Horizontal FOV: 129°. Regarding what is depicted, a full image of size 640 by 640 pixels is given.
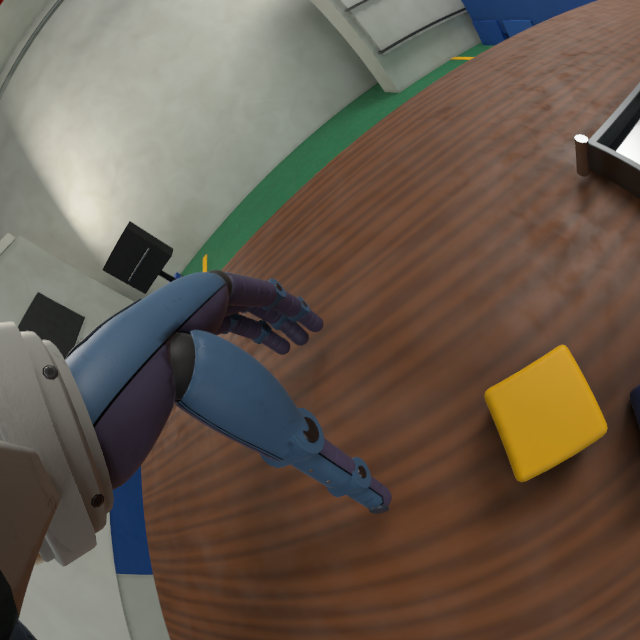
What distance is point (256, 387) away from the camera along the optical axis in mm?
89

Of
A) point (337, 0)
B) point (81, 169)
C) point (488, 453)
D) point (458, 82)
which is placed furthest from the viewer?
point (81, 169)

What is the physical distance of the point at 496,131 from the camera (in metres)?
0.219

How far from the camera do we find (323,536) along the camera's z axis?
0.167m

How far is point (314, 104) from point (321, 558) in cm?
377.6

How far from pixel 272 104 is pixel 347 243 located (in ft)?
11.113

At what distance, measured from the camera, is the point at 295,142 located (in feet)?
9.882

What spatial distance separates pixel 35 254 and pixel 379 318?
330.3 cm

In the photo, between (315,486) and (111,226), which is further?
(111,226)

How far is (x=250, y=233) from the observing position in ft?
8.628

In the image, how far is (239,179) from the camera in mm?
3119

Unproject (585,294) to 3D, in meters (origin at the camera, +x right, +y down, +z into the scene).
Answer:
(0.170, -0.016, 0.125)

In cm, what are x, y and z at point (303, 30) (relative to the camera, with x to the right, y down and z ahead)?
(-18.7, -327.5, 200.7)

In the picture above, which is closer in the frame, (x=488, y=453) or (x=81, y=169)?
(x=488, y=453)

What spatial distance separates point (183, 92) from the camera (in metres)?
2.149

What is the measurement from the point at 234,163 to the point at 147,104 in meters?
1.335

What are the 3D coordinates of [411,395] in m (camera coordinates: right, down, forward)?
(0.062, 0.051, 0.180)

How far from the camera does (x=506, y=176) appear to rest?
0.637 feet

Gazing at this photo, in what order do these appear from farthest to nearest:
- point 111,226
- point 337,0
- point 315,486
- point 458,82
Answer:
point 111,226
point 337,0
point 458,82
point 315,486

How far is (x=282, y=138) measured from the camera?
292.9 centimetres

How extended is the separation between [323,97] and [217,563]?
384.9cm

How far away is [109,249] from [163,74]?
7.656 ft

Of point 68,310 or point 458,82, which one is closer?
point 458,82
